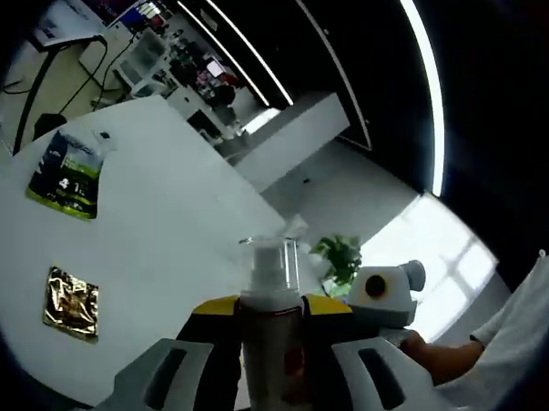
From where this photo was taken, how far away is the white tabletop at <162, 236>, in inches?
11.1 inches
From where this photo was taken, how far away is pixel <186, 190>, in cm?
46.3 centimetres
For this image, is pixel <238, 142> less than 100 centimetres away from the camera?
No
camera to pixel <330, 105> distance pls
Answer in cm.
284.3 centimetres
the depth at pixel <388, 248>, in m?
2.306 metres
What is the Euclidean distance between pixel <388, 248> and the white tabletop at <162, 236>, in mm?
2745 millimetres
